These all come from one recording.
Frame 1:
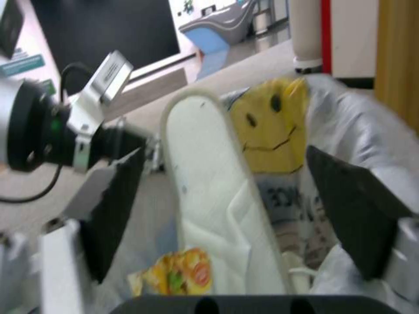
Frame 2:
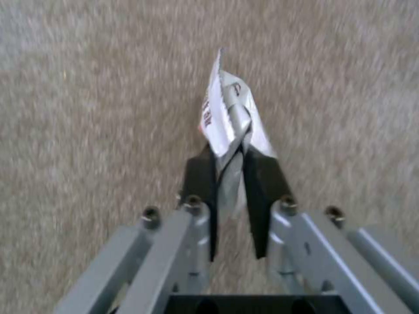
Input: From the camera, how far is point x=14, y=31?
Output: 16.0 centimeters.
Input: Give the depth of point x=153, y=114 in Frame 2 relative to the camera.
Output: 14.7 centimeters.
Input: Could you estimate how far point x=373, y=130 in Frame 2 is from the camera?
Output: 13.6 centimeters.
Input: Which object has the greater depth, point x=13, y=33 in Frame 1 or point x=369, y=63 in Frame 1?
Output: Point x=369, y=63 in Frame 1.
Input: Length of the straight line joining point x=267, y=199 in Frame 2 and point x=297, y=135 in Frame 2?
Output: 6.6 centimeters.
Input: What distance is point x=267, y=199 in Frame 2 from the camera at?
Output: 8.8 centimeters.
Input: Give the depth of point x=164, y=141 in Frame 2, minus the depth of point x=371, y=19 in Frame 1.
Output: -91.2 centimeters.
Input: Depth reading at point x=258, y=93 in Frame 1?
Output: 23.2 centimeters.
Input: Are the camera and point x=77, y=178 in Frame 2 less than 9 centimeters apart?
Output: No.
